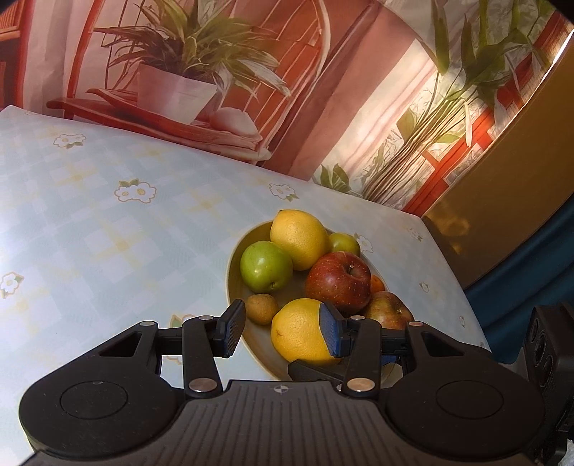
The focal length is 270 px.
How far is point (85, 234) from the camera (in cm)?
19.4
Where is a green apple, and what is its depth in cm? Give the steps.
Location: (266, 266)
Edges: (240, 273), (291, 259)
Size in the image = √((291 − 240)² + (273 − 259)²) = 53 px
True size ≈ 4.4 cm
Depth = focal length × true size ÷ size in the image = 270 × 4.4 ÷ 53 = 22.4 cm
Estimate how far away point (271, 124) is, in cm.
45.0
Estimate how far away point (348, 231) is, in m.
0.389
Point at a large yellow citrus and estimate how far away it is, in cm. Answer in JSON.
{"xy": [296, 230], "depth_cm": 24.6}
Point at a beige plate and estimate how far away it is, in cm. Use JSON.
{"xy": [255, 335], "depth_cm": 20.9}
